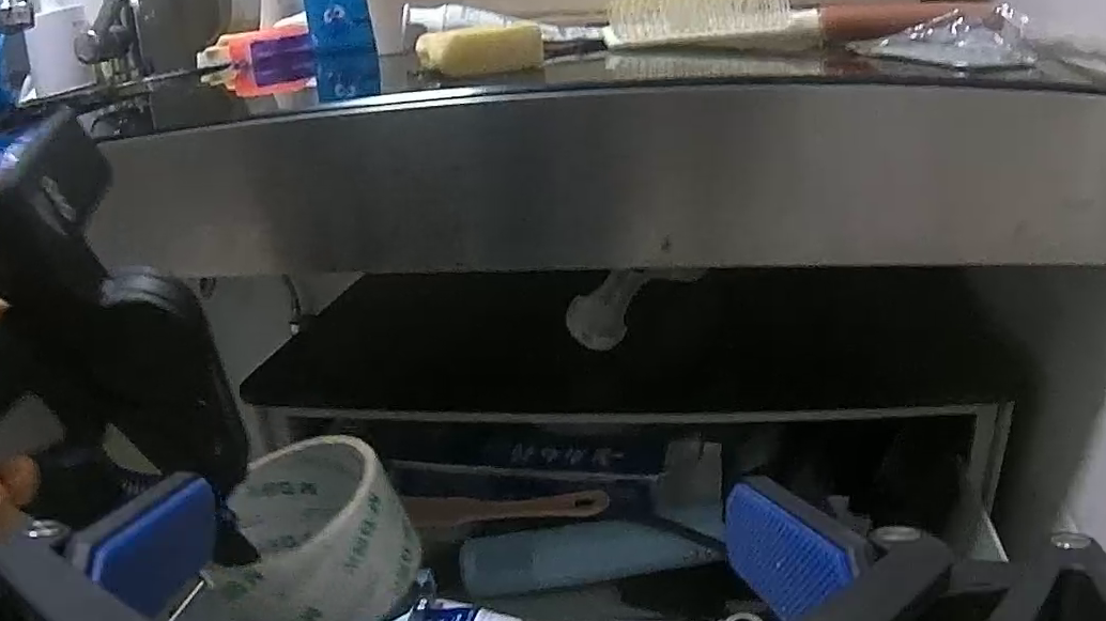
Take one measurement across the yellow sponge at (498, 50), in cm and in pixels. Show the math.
Real span: about 6.0 cm
Opposite edges: (418, 59), (543, 45)
Span in the image = sqrt((543 - 418)^2 + (59 - 45)^2) = 126 px
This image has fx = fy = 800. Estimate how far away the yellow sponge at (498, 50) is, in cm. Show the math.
Distance = focal length * real span / span in the image = 800 * 6.0 / 126 = 38.1 cm
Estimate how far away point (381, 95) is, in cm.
32.9
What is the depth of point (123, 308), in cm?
22.5
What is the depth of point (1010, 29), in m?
0.275
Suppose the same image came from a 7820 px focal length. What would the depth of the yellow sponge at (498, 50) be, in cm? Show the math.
Distance = focal length * real span / span in the image = 7820 * 6.0 / 126 = 372.4 cm
